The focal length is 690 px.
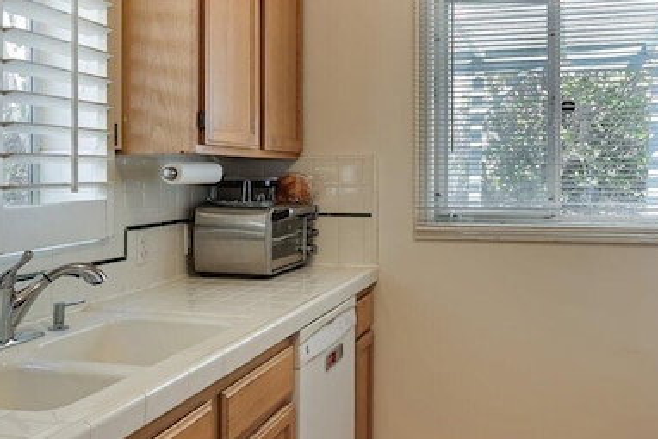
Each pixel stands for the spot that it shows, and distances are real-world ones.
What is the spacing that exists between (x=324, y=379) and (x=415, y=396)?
73 cm

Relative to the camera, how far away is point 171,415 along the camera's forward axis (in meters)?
1.40

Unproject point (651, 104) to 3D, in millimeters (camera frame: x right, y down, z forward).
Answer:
(1218, -434, 2510)

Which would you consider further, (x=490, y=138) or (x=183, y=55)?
(x=490, y=138)

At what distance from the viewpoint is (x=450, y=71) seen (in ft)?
8.99

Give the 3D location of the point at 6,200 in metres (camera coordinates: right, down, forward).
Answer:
(-0.77, -0.05, 1.73)

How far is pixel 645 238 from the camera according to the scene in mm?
2532

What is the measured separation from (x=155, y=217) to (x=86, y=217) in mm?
428

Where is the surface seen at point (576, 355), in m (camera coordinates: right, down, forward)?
(0.96, 0.52, 2.65)

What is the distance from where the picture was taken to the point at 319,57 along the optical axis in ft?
9.49

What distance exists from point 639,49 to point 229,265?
1.73 meters

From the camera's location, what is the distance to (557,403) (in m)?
2.68

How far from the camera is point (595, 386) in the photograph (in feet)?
8.65

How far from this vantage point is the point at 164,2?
2.08m

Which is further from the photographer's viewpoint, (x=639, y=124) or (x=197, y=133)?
(x=639, y=124)

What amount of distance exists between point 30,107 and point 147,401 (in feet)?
3.18

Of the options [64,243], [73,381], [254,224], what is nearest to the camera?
[73,381]

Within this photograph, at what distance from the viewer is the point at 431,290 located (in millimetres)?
2806

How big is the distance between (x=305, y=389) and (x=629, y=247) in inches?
53.3

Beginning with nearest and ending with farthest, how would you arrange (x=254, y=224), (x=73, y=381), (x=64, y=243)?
(x=73, y=381) → (x=64, y=243) → (x=254, y=224)

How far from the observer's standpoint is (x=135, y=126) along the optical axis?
2.14 metres

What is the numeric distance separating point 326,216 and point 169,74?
3.39 feet

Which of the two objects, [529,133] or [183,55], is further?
[529,133]
